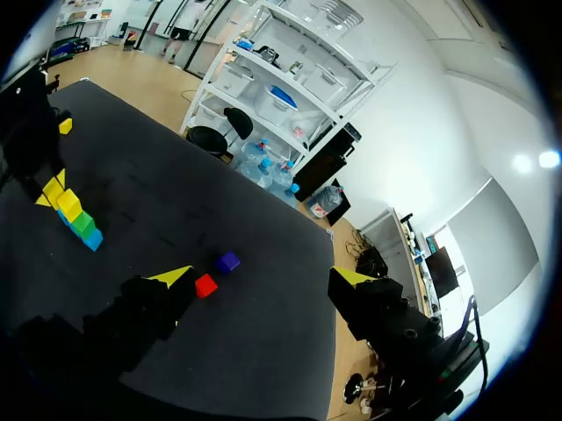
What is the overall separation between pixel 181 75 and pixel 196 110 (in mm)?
1743

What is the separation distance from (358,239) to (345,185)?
0.899m

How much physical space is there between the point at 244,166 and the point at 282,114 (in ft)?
1.743

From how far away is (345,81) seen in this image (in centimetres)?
140.9

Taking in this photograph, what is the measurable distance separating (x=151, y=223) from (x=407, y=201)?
111.95 inches

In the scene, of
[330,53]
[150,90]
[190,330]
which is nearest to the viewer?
[190,330]

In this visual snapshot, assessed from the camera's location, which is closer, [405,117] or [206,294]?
[206,294]

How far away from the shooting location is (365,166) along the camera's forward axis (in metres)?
2.020

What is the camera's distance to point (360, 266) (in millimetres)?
1997

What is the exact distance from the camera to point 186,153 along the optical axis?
453 mm

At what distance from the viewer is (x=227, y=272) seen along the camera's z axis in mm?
324

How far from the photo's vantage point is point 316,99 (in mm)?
1240

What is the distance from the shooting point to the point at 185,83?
2260mm

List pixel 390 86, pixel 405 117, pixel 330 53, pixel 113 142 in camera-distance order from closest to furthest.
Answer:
pixel 113 142 → pixel 330 53 → pixel 390 86 → pixel 405 117

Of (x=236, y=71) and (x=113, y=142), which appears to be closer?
(x=113, y=142)

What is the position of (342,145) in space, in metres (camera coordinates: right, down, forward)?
(0.786, -0.624, 1.779)

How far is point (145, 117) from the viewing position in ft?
1.395

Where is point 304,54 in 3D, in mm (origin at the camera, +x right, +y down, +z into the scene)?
(344, -1436, 1328)

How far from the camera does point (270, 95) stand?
1234mm

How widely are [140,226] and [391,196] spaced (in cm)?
267.0

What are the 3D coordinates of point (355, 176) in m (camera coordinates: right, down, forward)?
(1.093, -0.346, 2.144)

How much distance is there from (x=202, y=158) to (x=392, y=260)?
10.305 feet
